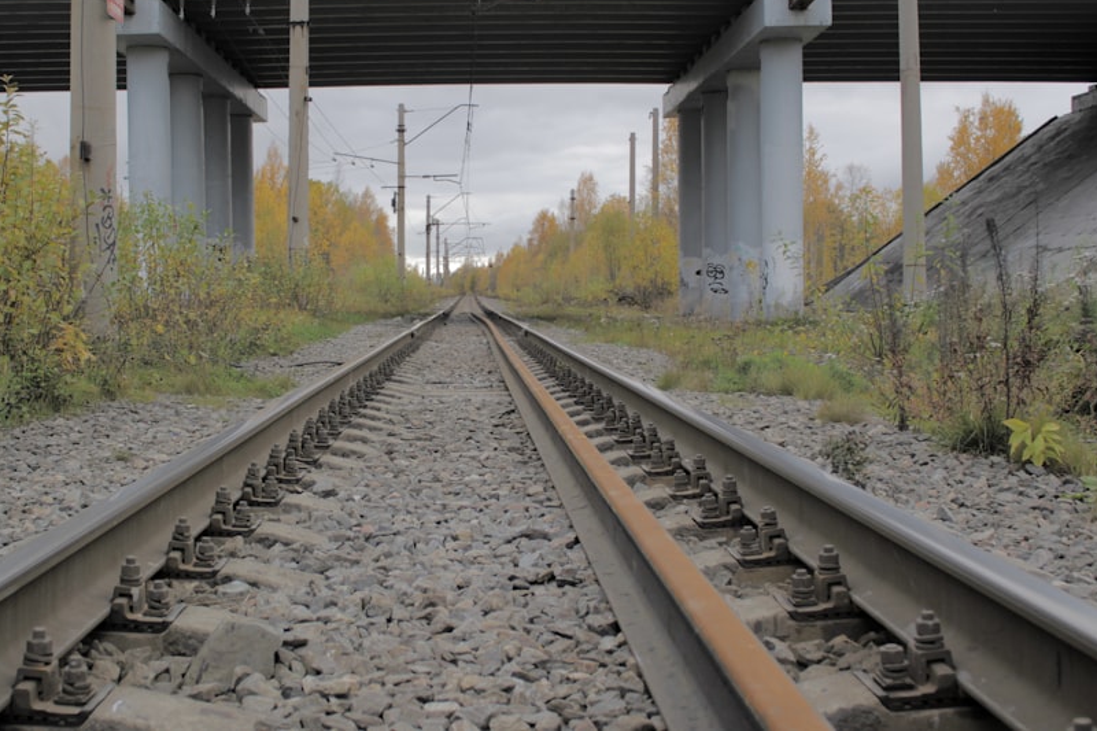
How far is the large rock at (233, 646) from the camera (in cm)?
240.6
